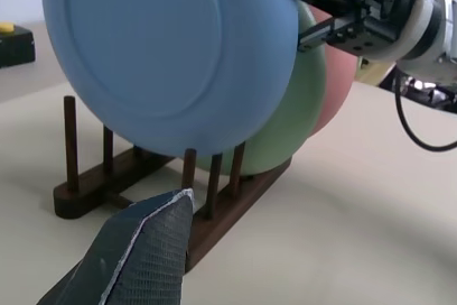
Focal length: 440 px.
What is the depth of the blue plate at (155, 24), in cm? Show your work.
Actual size: about 15.4 cm
Endpoints: (47, 24), (297, 24)
Size in the image = 297 - 47 = 250 px
Distance from the camera = focal length * actual size / size in the image = 440 * 15.4 / 250 = 27.1 cm
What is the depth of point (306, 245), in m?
0.365
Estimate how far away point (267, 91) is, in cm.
26.3
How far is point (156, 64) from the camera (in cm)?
26.0
